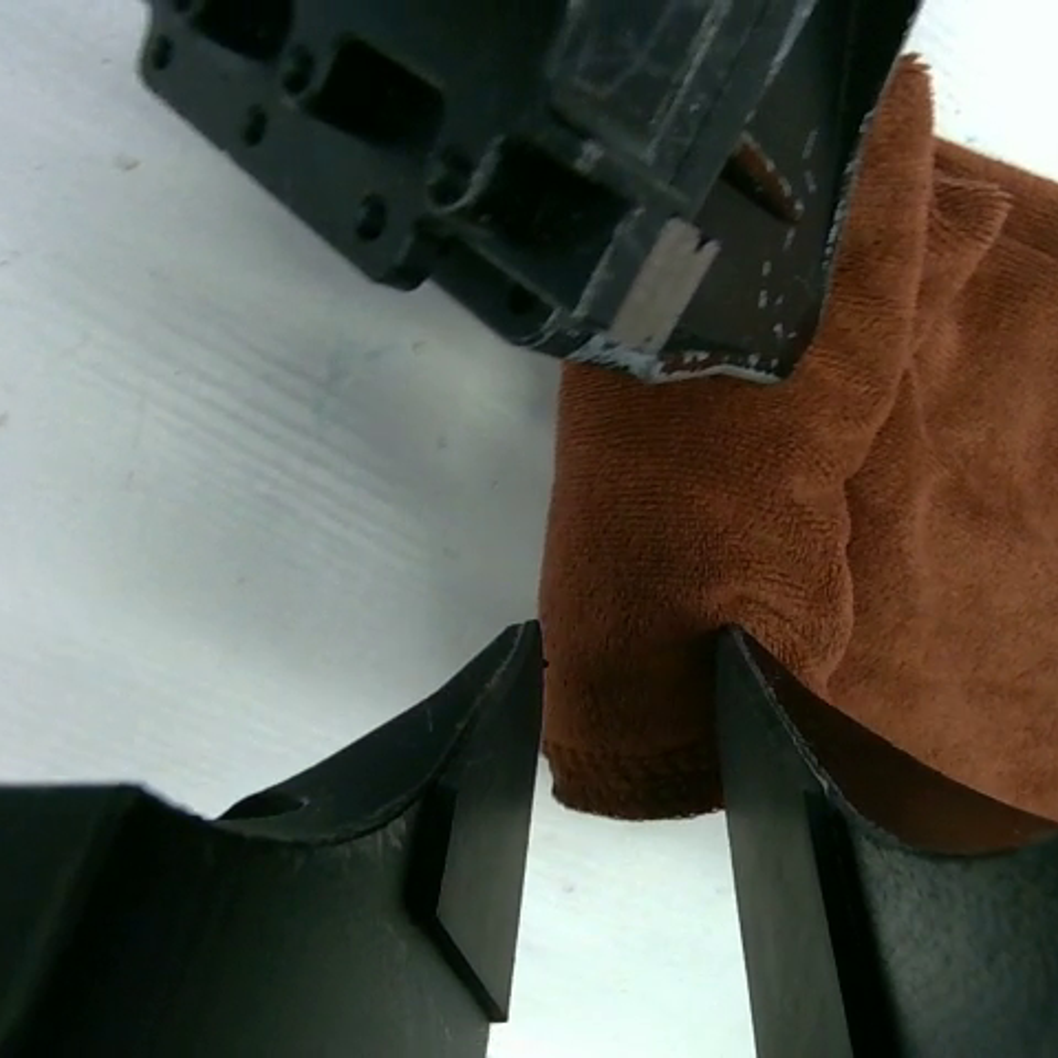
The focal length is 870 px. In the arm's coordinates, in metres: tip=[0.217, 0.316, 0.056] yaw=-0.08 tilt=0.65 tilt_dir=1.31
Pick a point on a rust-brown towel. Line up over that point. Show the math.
Rust-brown towel: at (1010, 519)
Where the gripper would land: (626, 647)
Error right in the picture: about 0.089 m
Error up in the picture: about 0.012 m
Picture right, in the arm's axes = (cos(yaw), sin(yaw)) = (cos(-0.08), sin(-0.08)) = (0.997, -0.080)
Picture up, in the arm's axes = (-sin(yaw), cos(yaw)) = (0.080, 0.997)
Move = error right * picture right + error up * picture up = 0.089 * (0.997, -0.080) + 0.012 * (0.080, 0.997) = (0.090, 0.005) m
Goal = tip + move = (0.217, 0.316) + (0.090, 0.005) = (0.307, 0.321) m
Length of the move = sqrt(0.090^2 + 0.005^2) = 0.090 m
Lined up before the move (within 0.02 m)? 0.090 >= 0.02, so no
